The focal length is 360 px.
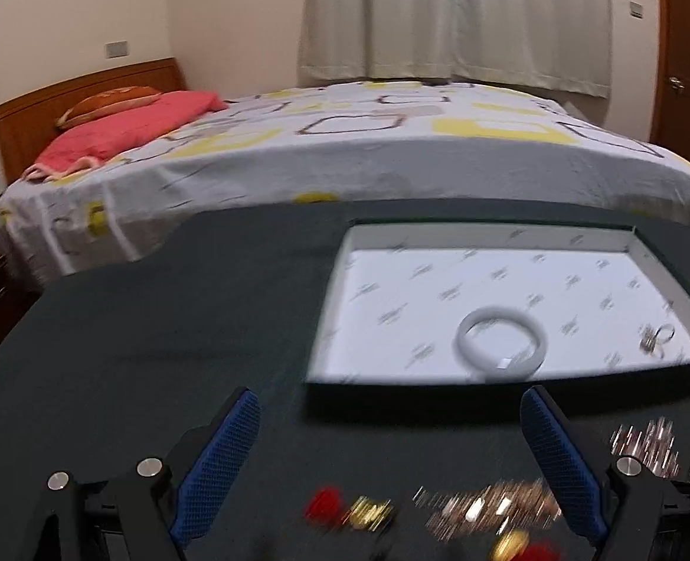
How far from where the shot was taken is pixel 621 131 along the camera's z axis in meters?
1.531

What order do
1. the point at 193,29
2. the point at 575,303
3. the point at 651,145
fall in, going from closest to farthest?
the point at 575,303
the point at 651,145
the point at 193,29

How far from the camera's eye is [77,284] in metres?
0.410

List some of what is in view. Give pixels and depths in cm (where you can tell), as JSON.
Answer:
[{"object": "dark green worktop", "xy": [155, 339], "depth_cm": 29.8}, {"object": "pink pillow", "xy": [120, 133], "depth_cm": 97.2}, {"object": "bed", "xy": [391, 150], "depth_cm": 54.3}, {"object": "white bangle", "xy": [500, 345]}, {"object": "shallow tray", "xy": [680, 286], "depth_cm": 23.1}]

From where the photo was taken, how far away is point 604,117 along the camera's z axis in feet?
4.981

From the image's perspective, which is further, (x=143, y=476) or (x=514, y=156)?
(x=514, y=156)

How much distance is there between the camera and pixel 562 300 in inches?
10.90

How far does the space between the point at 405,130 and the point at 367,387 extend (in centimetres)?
50.8

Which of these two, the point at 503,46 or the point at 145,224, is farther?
the point at 503,46

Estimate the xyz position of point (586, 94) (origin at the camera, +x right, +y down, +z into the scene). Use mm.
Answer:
(1233, -1018, 1430)

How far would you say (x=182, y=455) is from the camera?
0.076 meters

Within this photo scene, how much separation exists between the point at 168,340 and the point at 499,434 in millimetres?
273

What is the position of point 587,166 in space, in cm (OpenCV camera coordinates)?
(38.1, -19.0, 47.0)

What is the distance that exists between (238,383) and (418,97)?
3.584 feet

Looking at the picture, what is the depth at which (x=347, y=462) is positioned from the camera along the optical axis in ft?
0.621

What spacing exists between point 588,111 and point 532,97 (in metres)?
0.504

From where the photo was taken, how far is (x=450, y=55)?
152.0cm

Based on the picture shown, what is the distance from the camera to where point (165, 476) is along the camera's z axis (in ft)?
0.222
